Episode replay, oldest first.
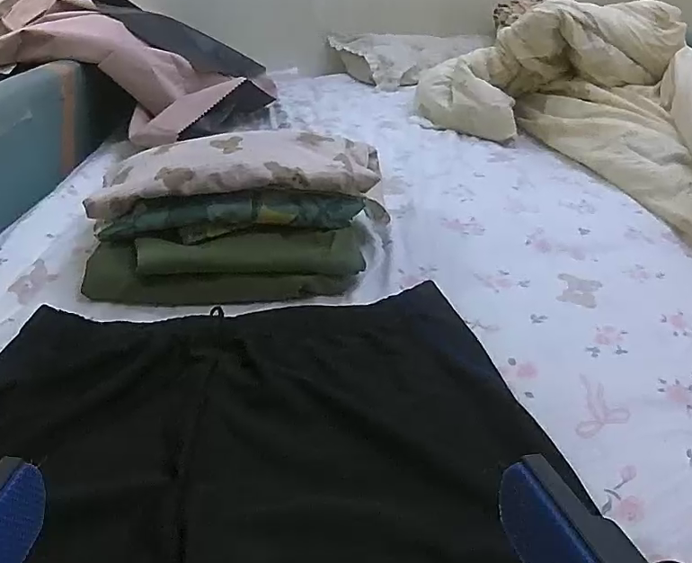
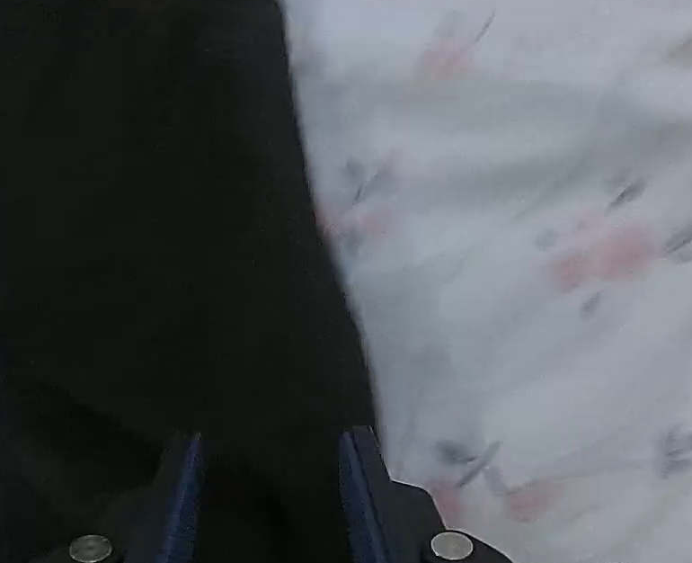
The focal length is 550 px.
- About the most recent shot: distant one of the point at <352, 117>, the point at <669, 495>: the point at <352, 117>
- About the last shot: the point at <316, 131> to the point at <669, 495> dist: 15 centimetres
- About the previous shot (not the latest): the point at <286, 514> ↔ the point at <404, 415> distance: 12 centimetres
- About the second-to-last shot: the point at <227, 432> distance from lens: 39 centimetres
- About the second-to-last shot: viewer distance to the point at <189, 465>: 36 centimetres
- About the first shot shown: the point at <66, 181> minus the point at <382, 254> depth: 20 centimetres
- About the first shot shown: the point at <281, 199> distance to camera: 57 centimetres
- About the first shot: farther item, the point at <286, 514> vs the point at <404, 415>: the point at <404, 415>
